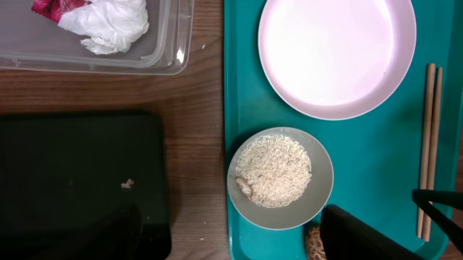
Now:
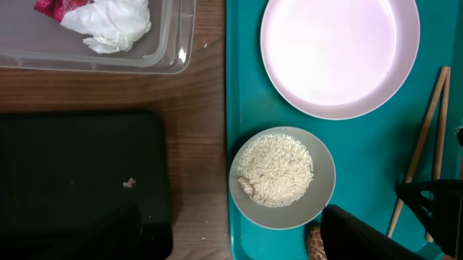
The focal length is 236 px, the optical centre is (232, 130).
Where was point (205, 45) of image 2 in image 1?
[203, 46]
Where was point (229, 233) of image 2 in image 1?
[228, 234]
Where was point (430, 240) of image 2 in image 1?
[427, 240]
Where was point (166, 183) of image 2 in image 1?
[165, 184]
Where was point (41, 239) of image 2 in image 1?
[39, 240]
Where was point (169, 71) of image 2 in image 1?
[167, 72]
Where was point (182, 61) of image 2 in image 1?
[180, 61]
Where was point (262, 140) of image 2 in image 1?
[261, 140]
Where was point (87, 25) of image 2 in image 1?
[84, 26]
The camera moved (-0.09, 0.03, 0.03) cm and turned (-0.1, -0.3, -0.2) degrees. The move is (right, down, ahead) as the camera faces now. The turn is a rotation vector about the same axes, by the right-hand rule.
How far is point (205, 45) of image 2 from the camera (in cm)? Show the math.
In image 1: (203, 46)
Lens distortion: small
Without the rotation = (203, 46) rotated by (0.1, 0.3, 0.2) degrees = (205, 45)
Shift in x = 205 - 205 = 0 px, too small to triangulate
Depth by eye ~ 28.5 cm
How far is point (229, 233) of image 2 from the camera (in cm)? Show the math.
In image 1: (228, 234)
Lens distortion: small
Without the rotation = (228, 234) rotated by (0.1, 0.3, 0.2) degrees = (229, 233)
Shift in x = 229 - 229 = 0 px, too small to triangulate
Depth by eye ~ 32.0 cm
